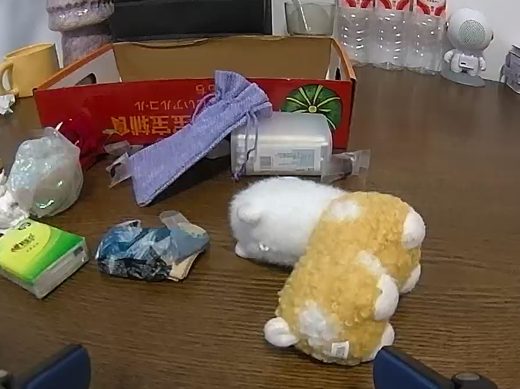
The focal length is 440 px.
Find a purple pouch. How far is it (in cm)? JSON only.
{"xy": [197, 138], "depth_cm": 34.0}
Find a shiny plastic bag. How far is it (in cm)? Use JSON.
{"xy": [45, 176], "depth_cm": 30.5}
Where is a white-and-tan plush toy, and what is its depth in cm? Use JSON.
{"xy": [338, 257], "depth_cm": 20.1}
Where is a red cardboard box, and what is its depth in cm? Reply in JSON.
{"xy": [174, 106], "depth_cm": 40.3}
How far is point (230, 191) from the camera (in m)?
0.35
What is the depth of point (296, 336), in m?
0.20
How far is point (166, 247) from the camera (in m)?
0.26
